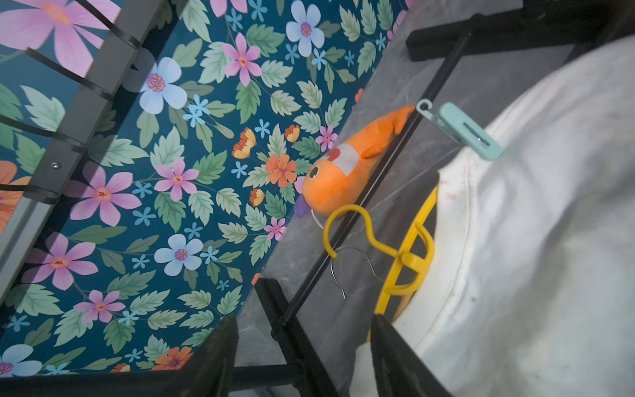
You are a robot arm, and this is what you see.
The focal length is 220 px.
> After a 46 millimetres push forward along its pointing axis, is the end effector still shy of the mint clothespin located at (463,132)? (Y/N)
Y
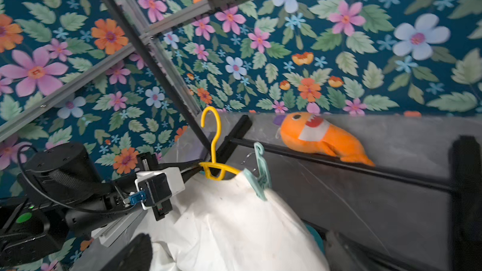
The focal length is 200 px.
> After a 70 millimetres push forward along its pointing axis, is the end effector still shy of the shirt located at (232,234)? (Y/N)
Y
